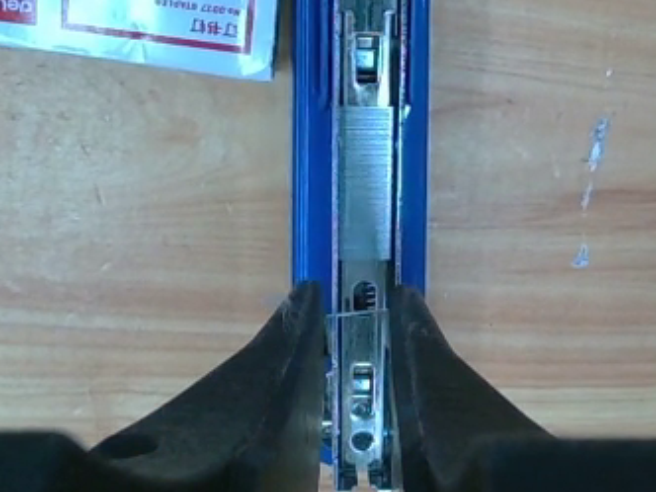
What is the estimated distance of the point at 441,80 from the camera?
0.192 m

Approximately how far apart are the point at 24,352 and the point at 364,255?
10.4 centimetres

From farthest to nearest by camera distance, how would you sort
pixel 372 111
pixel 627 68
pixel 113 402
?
pixel 113 402 → pixel 627 68 → pixel 372 111

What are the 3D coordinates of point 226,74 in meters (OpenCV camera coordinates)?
(-0.024, -0.040, 0.181)

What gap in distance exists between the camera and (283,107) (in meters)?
0.195

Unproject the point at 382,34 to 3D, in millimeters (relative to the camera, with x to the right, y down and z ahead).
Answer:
(12, -45, 162)

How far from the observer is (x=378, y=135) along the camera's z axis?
0.546 ft

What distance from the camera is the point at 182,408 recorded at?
9.1 centimetres

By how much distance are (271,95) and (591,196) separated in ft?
0.294

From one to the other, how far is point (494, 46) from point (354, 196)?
0.191 ft

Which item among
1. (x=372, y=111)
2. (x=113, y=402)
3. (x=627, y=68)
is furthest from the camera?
(x=113, y=402)

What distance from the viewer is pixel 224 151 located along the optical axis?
0.199 metres

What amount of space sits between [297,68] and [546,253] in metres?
0.086

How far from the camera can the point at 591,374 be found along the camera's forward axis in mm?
221

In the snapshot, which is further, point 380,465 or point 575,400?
point 575,400

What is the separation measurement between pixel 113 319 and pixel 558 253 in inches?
4.81

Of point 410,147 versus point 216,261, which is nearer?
point 410,147

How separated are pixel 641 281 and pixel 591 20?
0.245ft

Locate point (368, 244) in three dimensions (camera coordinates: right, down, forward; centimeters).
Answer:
(0.9, -0.1, 17.0)

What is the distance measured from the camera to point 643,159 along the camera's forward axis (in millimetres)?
201

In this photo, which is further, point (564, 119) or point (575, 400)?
point (575, 400)

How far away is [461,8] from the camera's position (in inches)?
7.37

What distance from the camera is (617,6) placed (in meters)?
0.188
